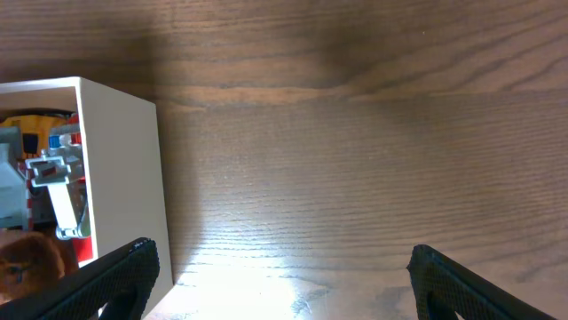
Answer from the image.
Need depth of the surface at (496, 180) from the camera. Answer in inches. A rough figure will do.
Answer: 11 inches
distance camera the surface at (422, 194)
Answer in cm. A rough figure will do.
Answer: 27 centimeters
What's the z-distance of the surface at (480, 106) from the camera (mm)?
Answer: 268 millimeters
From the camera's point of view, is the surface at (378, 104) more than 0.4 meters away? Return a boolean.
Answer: False
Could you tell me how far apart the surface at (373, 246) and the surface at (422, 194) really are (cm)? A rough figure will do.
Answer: 7 centimeters
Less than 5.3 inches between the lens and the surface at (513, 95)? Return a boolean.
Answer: False
